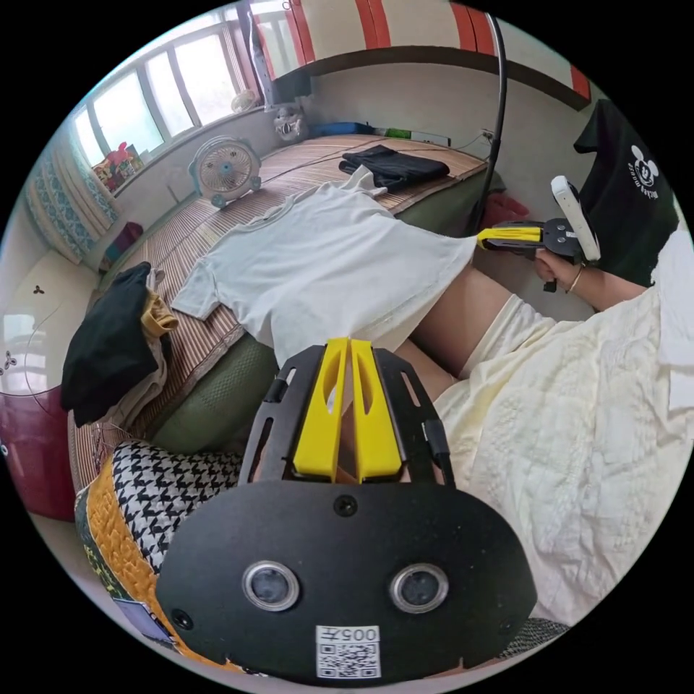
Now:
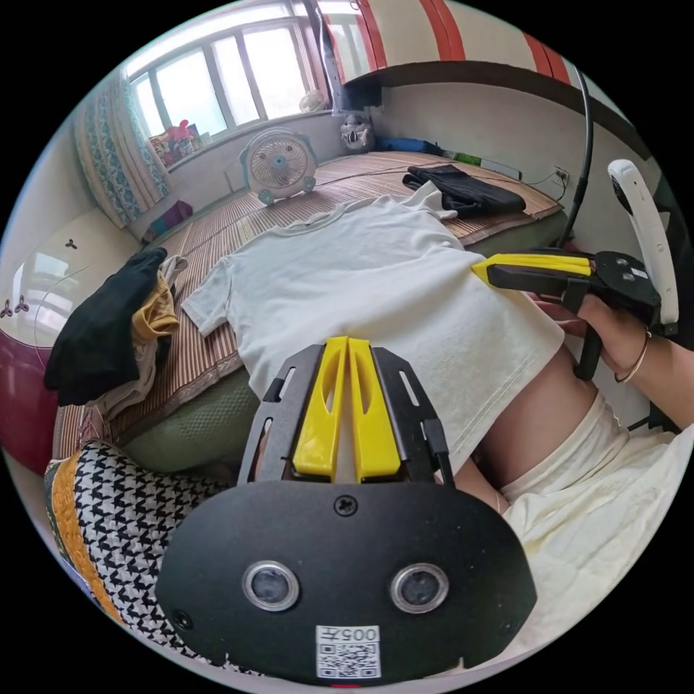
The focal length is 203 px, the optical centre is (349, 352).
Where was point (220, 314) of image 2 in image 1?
[212, 300]
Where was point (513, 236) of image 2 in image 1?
[438, 199]
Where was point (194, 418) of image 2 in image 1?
[211, 388]
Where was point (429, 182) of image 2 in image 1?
[362, 166]
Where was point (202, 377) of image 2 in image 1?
[212, 352]
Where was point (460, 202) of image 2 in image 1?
[389, 178]
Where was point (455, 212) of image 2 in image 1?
[385, 189]
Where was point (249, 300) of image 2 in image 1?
[236, 286]
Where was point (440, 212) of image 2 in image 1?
[373, 190]
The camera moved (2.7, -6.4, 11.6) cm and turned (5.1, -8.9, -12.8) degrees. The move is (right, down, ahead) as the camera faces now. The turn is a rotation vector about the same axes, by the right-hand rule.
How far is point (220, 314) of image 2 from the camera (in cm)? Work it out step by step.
Same point in image 1: (212, 300)
Lens distortion: too large to triangulate
Depth ≈ 33.8 cm
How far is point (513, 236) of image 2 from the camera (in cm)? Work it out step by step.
Same point in image 1: (438, 199)
Lens distortion: too large to triangulate
Depth ≈ 39.7 cm
